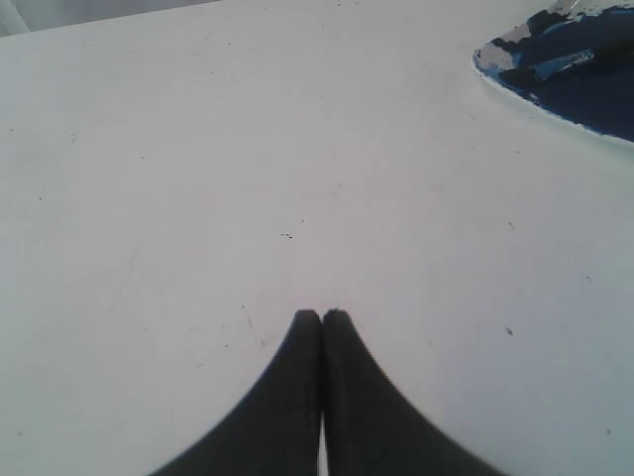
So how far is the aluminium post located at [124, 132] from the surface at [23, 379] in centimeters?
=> aluminium post not visible
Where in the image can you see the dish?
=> [576, 70]
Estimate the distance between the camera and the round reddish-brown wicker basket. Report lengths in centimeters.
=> not visible
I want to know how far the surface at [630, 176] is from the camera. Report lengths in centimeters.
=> 32.9
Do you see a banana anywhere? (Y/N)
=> N
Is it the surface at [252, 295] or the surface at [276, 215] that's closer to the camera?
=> surface at [252, 295]
